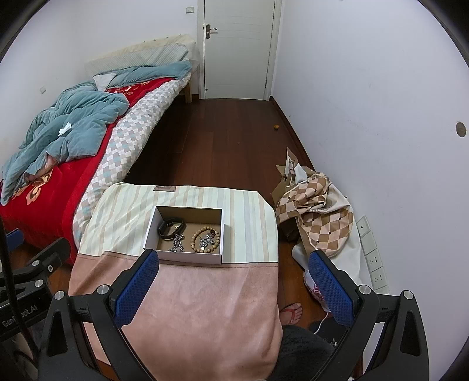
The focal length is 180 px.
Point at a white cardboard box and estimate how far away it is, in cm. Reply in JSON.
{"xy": [196, 217], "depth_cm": 46.8}
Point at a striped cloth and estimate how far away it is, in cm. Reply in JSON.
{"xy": [116, 228], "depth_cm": 45.1}
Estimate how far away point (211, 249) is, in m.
0.437
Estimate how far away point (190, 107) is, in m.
1.922
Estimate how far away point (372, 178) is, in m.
0.627
